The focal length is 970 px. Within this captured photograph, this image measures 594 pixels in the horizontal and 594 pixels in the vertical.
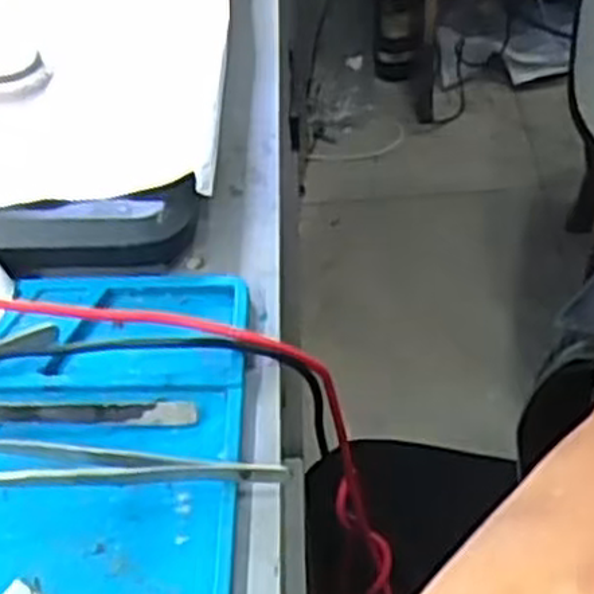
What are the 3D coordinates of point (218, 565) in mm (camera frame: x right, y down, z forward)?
(-24, 82, 291)

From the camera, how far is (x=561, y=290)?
137.9cm

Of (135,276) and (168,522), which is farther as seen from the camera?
(135,276)

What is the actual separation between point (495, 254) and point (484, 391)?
22.6cm

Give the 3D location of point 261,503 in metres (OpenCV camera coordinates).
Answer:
(-0.012, 0.067, 0.309)

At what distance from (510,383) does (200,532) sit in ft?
3.491

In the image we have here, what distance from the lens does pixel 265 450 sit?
0.325 metres

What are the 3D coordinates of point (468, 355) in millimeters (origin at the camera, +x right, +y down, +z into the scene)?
(233, 81, 1337)

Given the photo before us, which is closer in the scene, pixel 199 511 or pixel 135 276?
pixel 199 511

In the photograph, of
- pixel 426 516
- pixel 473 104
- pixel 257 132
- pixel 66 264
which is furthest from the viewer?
pixel 473 104

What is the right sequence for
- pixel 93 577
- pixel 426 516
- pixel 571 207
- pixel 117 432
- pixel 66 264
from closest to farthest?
pixel 93 577 < pixel 117 432 < pixel 66 264 < pixel 426 516 < pixel 571 207

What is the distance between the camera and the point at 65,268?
36.5cm

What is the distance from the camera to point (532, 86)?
5.518 feet

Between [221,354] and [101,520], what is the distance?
2.86 inches

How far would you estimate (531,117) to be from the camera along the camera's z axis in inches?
66.68

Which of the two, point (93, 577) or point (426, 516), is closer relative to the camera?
point (93, 577)

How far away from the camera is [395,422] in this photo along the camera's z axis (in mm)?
1279

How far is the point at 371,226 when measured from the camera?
58.57 inches

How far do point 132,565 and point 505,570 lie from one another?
14.2cm

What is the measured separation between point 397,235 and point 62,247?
44.82 inches

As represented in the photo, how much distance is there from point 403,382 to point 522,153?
55.5 cm

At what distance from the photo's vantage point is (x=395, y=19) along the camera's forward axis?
1.586m

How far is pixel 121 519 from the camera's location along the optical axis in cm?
30.4
